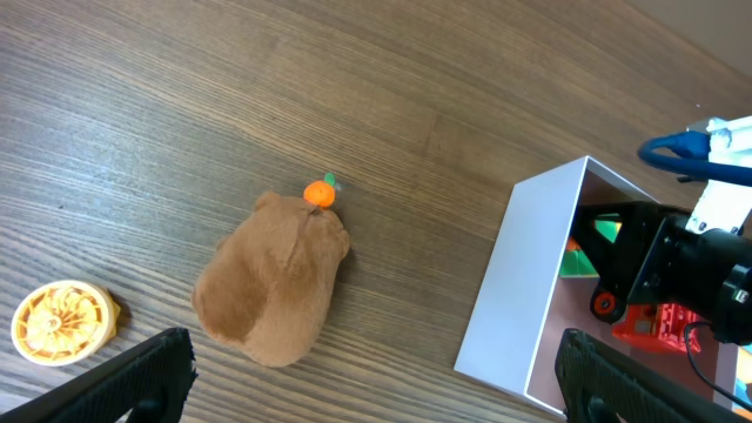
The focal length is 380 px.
Input: More than 200 mm wide: is that true of the brown plush?
Output: No
Input: What's the distance from my viewpoint to the brown plush in millimeters? Just the number.
Output: 218
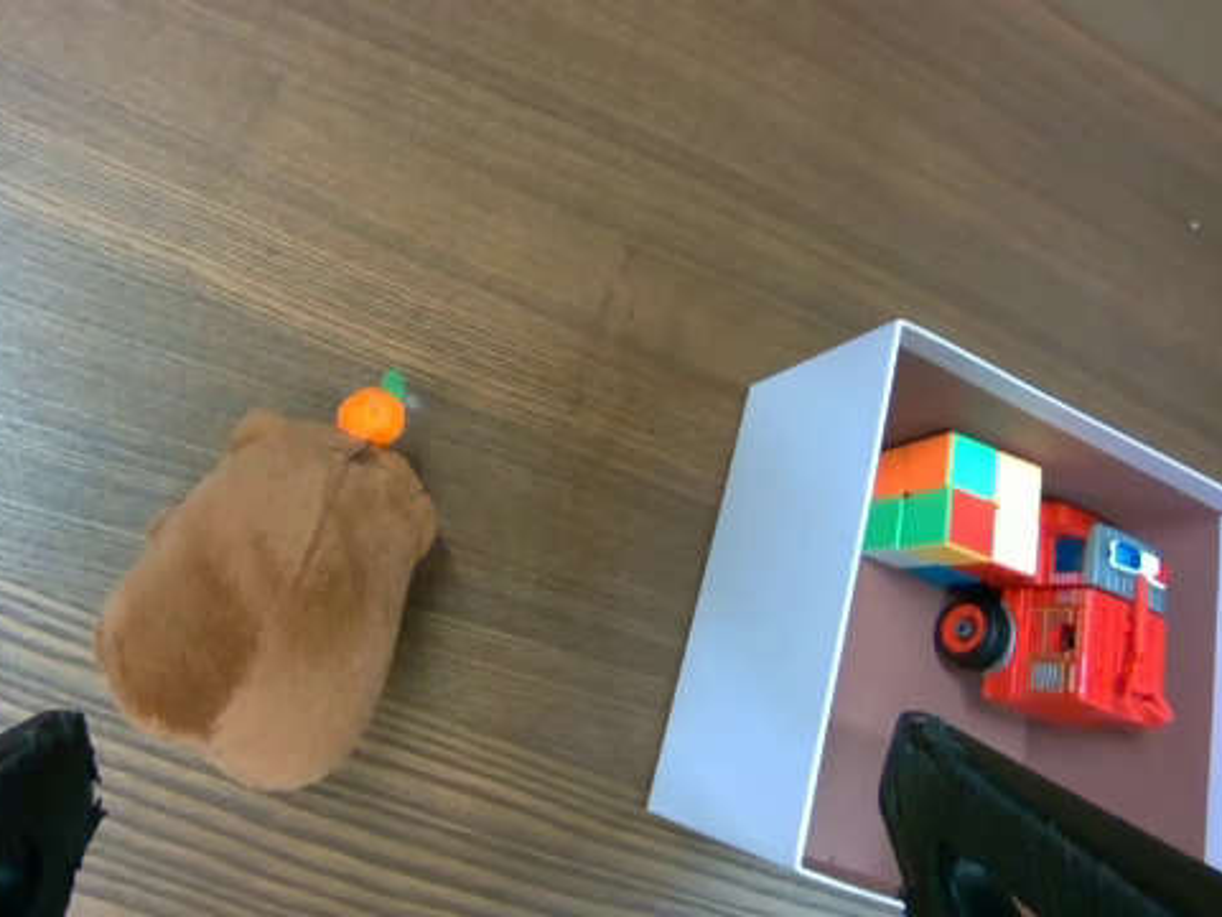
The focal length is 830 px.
Input: What's the distance from my viewpoint to the red toy truck in millimeters? Just the number.
Output: 338
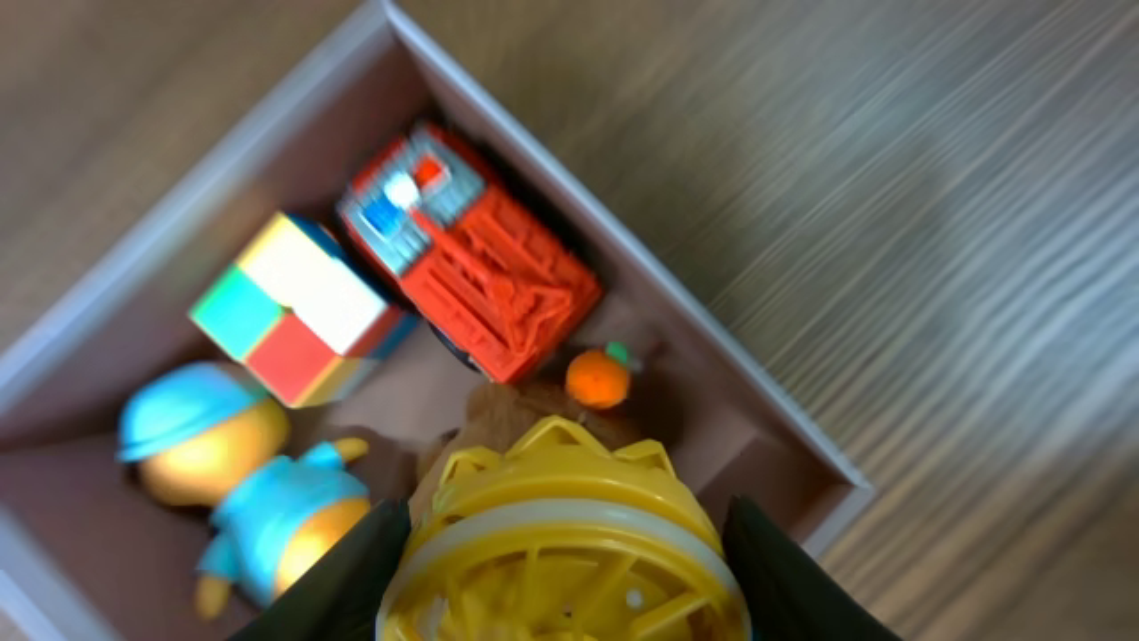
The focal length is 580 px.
Input: What's the distance from my viewpoint to the brown plush in millimeters? Just the number.
Output: 199
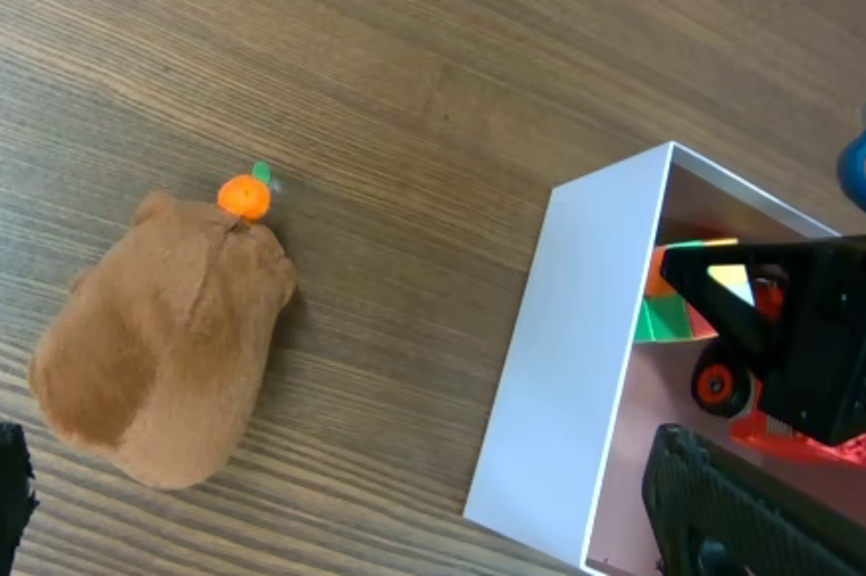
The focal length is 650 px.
Input: What's the distance from my viewpoint to the brown plush in millimeters? Just the number.
Output: 218
